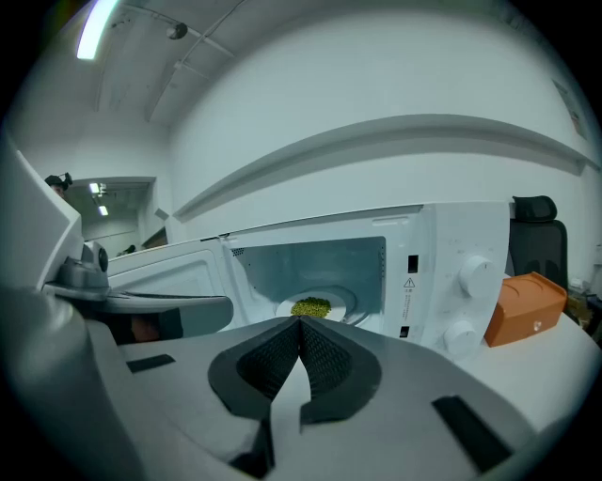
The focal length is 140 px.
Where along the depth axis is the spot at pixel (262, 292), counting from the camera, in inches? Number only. 15.0
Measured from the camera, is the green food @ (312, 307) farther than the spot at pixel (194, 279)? Yes.
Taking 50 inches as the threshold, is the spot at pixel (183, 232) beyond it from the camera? Yes.
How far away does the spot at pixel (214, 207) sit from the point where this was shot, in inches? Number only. 52.4
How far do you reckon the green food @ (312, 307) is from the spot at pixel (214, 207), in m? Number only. 1.470
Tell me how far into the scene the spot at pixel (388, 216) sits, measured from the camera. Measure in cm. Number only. 14.6
